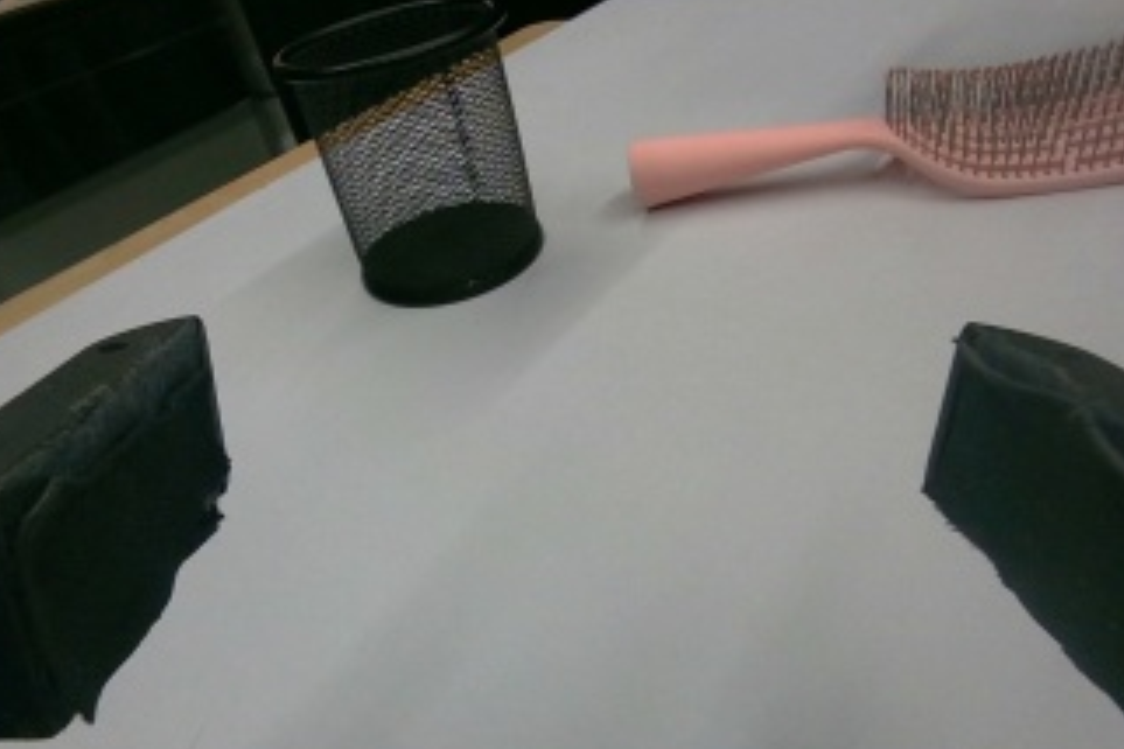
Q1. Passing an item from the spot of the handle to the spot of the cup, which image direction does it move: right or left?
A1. left

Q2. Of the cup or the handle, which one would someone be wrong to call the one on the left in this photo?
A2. the handle

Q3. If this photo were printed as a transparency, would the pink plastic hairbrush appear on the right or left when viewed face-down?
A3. left

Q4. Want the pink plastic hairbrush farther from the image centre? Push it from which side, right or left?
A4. left

